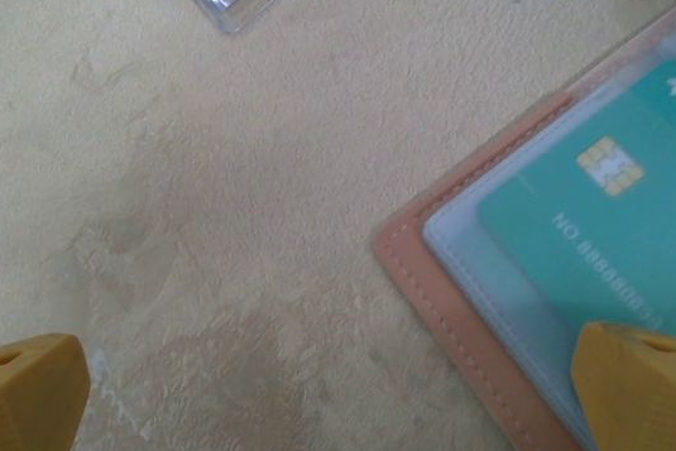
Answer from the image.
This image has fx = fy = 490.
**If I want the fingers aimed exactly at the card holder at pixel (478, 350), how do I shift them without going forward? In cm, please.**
3.4 to the right and 1.2 down

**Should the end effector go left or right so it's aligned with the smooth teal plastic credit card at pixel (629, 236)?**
right

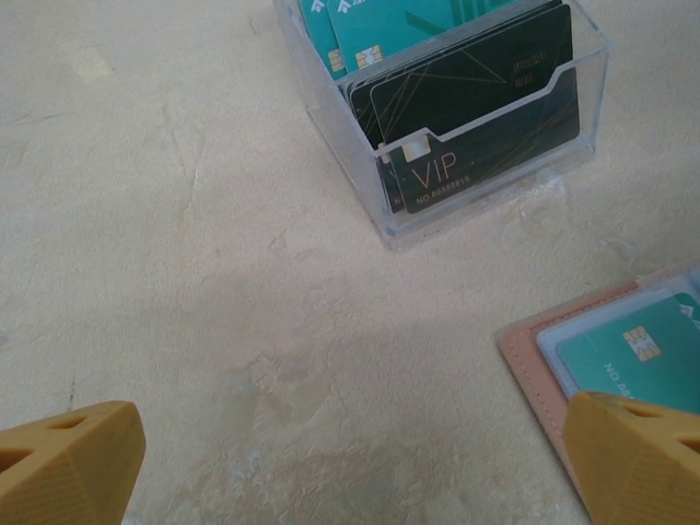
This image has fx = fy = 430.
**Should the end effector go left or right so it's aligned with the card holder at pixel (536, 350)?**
right

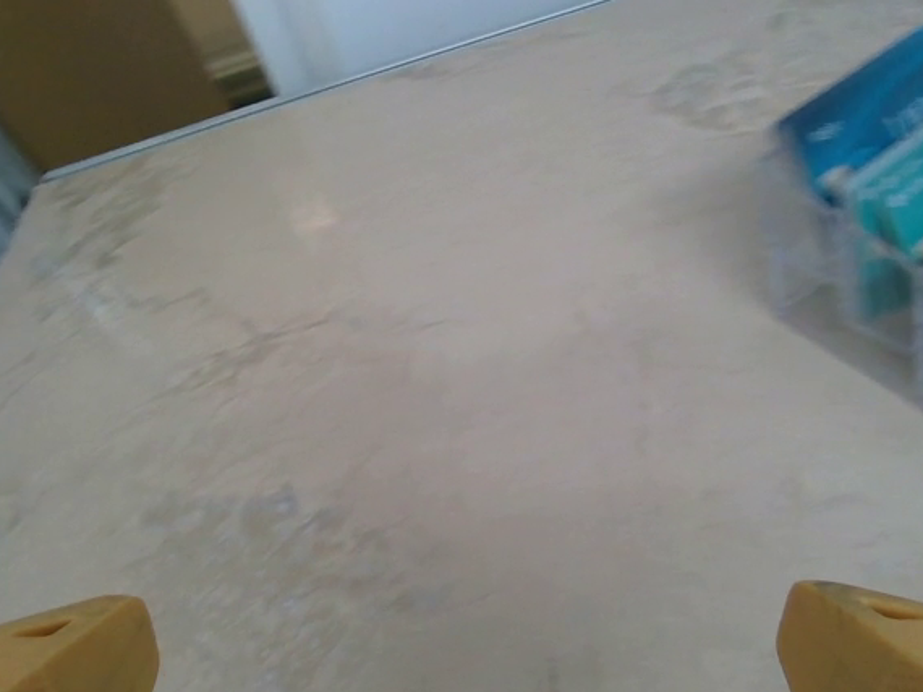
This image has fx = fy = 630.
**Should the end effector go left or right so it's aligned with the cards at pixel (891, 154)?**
right

